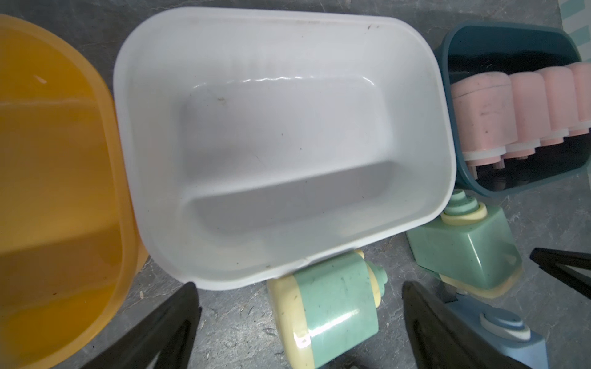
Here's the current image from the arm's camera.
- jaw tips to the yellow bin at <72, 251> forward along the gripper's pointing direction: 2.0in.
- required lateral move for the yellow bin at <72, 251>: Left.
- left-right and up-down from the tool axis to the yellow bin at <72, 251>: Left 6.5in and down 1.0in.
